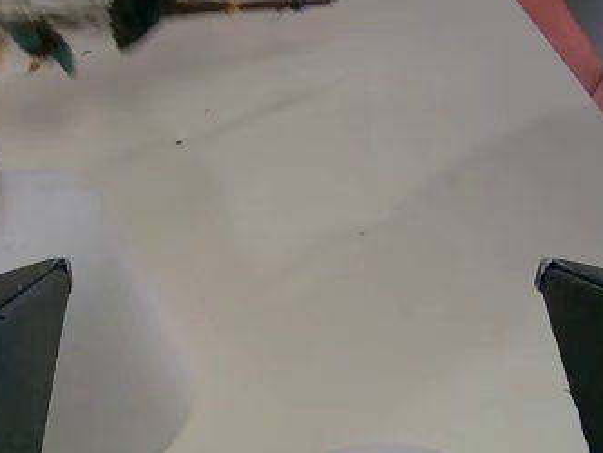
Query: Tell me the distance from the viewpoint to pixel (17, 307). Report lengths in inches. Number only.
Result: 3.2
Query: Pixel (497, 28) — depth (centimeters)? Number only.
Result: 41.1
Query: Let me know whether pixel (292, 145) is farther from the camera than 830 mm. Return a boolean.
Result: false
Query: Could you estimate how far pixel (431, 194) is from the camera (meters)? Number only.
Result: 0.341
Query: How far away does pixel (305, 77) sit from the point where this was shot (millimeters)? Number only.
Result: 419
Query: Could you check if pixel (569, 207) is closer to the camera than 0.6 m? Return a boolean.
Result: true
